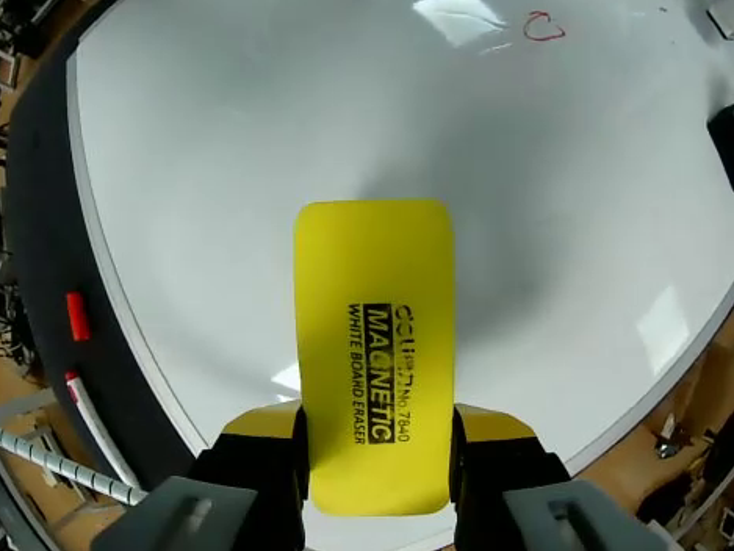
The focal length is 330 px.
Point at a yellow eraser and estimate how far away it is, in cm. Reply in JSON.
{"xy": [373, 260], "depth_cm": 8.9}
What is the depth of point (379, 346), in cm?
8.8
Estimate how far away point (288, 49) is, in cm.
17.5
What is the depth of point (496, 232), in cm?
16.7
